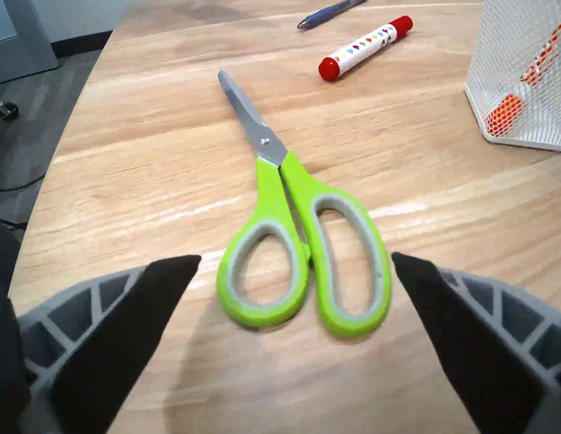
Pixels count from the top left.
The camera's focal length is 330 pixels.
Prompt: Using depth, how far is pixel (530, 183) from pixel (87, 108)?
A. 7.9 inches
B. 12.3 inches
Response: B.

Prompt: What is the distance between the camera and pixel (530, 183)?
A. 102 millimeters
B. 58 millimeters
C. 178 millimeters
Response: C.

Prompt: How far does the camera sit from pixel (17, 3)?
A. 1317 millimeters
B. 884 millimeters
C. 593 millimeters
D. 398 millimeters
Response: A.

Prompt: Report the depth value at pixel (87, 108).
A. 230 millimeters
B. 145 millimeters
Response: A.

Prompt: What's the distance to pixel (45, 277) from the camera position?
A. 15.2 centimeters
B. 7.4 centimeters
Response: A.

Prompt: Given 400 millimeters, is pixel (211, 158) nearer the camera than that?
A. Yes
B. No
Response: A.

